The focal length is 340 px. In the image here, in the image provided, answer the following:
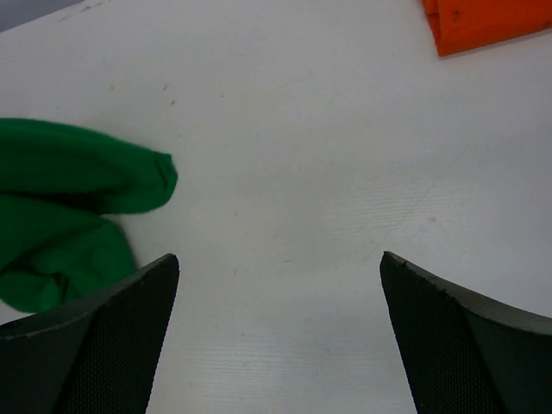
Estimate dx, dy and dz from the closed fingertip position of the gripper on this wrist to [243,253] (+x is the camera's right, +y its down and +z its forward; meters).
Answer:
(-0.042, 0.028, 0.230)

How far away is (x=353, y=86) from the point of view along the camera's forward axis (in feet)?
1.215

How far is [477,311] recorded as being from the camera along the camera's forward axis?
0.081 meters

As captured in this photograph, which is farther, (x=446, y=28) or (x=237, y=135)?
(x=237, y=135)

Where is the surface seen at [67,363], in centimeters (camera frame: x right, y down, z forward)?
(-4.6, 3.2, 7.2)

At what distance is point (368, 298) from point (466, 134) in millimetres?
188

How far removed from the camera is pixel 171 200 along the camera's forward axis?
417 mm

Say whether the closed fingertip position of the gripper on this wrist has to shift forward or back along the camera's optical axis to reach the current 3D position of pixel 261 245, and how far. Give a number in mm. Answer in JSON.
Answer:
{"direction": "forward", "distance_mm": 225}

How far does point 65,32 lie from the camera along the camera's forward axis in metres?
0.516

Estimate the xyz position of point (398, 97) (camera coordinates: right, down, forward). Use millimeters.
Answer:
(121, -120, 354)

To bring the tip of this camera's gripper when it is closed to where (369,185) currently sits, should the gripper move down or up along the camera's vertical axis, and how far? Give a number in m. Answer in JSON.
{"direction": "up", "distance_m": 0.046}

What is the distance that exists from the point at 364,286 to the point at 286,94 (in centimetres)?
23.0

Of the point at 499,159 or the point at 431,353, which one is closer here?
the point at 431,353

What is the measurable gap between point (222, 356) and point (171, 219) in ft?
0.558

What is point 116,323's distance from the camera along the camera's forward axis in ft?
0.307

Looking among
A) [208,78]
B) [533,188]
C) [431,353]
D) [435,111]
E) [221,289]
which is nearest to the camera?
[431,353]

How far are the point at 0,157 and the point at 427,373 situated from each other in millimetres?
420

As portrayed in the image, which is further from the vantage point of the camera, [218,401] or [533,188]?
[218,401]

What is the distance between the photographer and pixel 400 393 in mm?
315

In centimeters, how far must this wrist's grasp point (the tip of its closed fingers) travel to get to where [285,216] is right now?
22.3

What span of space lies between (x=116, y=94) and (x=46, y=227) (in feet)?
0.662

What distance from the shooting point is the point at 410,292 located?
0.381 ft

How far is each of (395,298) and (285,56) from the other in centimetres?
34.8

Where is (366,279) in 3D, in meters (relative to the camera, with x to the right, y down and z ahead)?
(0.083, 0.067, 0.339)

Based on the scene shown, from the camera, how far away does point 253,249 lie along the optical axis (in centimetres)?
37.7

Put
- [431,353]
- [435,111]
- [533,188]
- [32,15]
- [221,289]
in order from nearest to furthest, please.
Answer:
[431,353] → [533,188] → [435,111] → [221,289] → [32,15]

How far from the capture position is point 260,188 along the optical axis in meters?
0.385
